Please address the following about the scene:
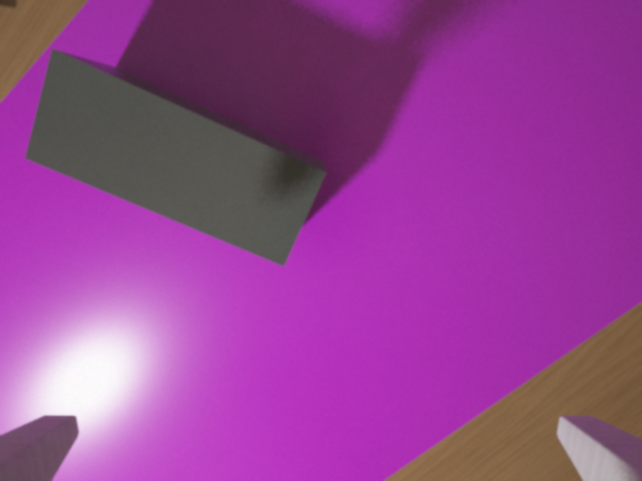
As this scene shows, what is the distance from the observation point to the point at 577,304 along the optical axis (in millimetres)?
173

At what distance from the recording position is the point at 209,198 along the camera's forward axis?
0.407 feet

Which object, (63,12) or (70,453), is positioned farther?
(70,453)

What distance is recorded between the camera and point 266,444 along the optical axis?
19.3 cm

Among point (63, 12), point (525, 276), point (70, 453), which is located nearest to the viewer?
point (63, 12)

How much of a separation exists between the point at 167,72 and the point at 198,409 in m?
0.145

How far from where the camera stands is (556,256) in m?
0.167

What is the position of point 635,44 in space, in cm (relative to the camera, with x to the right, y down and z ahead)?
(11.3, -7.1, 14.6)

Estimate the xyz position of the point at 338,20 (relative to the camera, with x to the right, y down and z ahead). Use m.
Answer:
(0.006, -0.078, 0.144)

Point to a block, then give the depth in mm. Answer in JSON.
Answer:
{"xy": [173, 156], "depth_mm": 121}

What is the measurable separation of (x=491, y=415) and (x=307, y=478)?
0.306 ft

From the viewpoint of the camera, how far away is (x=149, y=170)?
0.400ft

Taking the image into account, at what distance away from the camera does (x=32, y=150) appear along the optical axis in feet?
0.394

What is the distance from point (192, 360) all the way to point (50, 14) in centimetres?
14.4

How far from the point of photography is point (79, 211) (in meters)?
0.162

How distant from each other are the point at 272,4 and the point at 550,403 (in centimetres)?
20.6

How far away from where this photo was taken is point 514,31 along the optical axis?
14.5 cm

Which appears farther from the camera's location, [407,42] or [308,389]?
[308,389]
